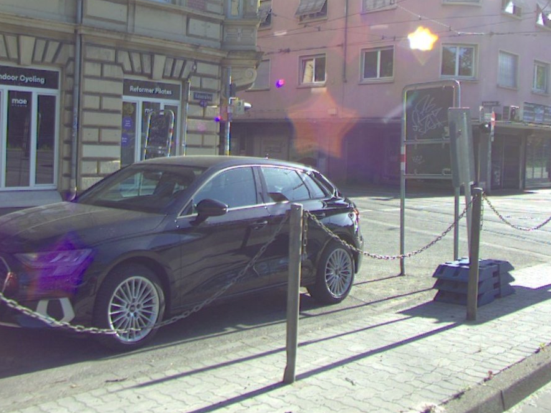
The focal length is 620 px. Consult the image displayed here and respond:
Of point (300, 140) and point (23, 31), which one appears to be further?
point (300, 140)

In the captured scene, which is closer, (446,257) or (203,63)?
(446,257)

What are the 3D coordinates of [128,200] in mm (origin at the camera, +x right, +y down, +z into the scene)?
(-1269, -40, 5253)

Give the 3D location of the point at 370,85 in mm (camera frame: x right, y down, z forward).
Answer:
(4167, -5292, 29057)

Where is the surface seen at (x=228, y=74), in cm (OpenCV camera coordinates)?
(-118, -320, 1558)

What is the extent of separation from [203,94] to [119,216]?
36.4 feet

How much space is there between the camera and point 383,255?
31.6 ft

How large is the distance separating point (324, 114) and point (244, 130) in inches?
211

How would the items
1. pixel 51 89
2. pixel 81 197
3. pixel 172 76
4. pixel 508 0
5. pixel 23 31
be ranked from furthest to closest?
pixel 508 0
pixel 172 76
pixel 51 89
pixel 23 31
pixel 81 197

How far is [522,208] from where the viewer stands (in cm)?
1846

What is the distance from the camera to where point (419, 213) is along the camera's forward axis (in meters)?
15.9

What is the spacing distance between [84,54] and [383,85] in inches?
720

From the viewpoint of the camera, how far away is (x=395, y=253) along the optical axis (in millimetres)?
9827

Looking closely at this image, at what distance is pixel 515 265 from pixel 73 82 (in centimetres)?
895

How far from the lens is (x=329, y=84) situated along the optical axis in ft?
100

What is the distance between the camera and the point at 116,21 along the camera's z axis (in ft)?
43.6

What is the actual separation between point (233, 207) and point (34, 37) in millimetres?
8407

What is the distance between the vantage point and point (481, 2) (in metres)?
27.6

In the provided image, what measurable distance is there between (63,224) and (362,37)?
26.5 meters

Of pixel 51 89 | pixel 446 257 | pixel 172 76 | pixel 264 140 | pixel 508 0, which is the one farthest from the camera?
pixel 264 140

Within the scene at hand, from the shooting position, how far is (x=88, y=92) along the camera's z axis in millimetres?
12859

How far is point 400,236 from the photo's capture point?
11.6 meters
